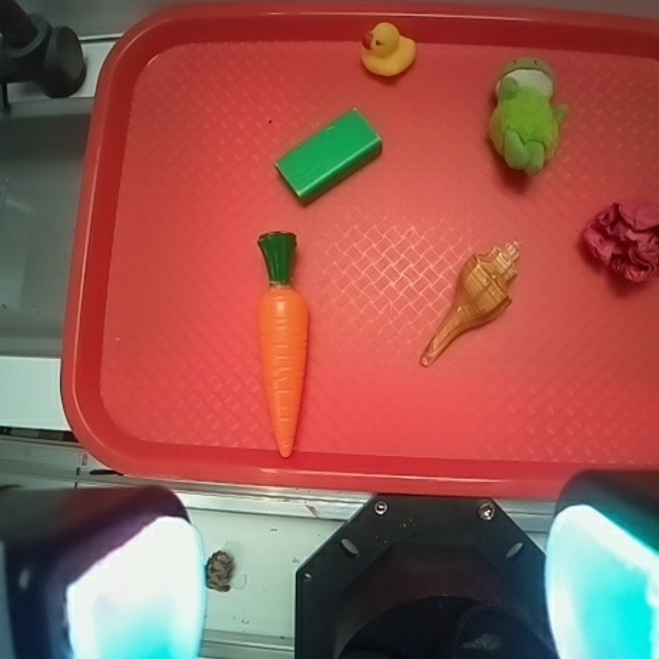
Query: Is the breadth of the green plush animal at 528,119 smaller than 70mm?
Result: yes
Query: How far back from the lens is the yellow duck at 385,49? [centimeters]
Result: roughly 27.0cm
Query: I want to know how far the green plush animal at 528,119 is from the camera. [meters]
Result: roughly 0.244m
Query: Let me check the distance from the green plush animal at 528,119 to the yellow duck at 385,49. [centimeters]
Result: roughly 9.6cm
